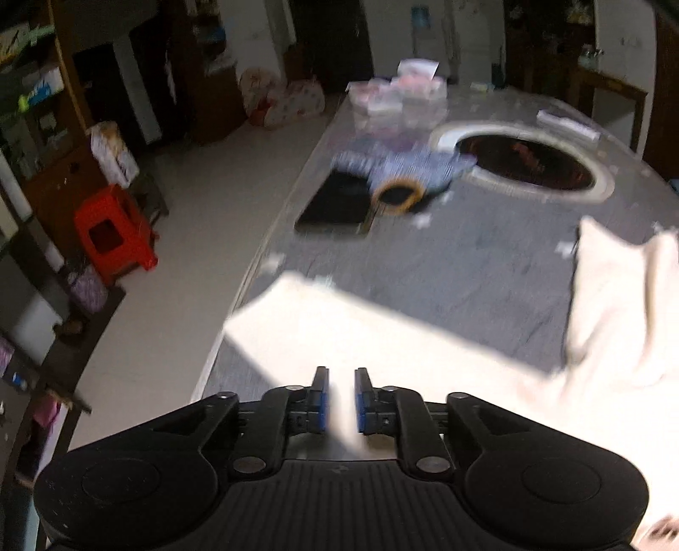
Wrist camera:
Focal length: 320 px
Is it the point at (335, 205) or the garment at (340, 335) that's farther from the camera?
The point at (335, 205), it's more distant.

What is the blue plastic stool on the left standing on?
The stool is red, not blue, and it stands on the pale floor.

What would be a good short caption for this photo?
Gripper above cloth on a grey table

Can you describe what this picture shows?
A black two-fingered gripper is held over a grey table with pale cloth and other items on it, in a room with shelves and a stool along the left side.

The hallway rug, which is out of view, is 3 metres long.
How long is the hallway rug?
The hallway rug is 3 metres long.

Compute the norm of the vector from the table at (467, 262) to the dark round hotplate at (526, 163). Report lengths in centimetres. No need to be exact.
Approximately 28 centimeters.

